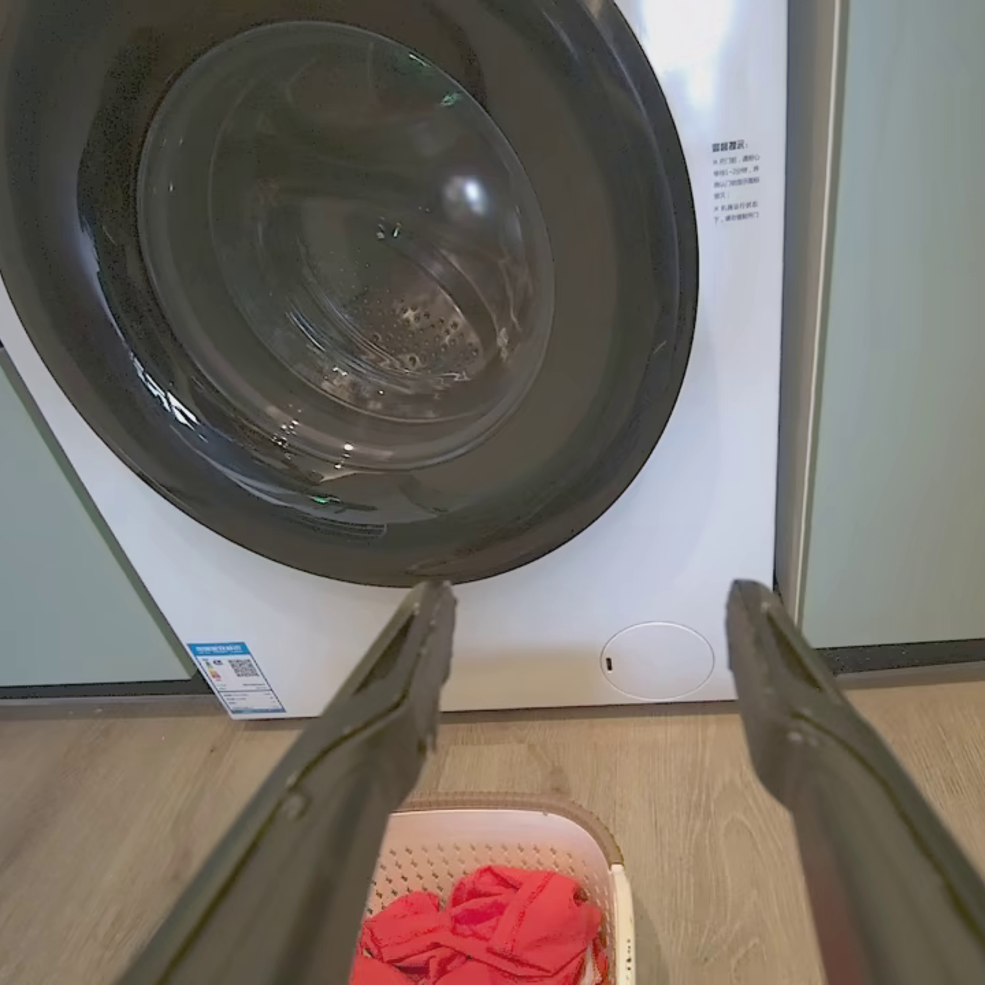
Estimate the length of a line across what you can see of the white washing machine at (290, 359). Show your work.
Actual size: about 60.1 cm
Opposite edges: (11, 359), (779, 359)
Apparent size = 779 - 11 = 768 px
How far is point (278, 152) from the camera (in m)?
0.451
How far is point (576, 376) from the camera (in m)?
0.484
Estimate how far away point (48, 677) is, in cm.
76.2
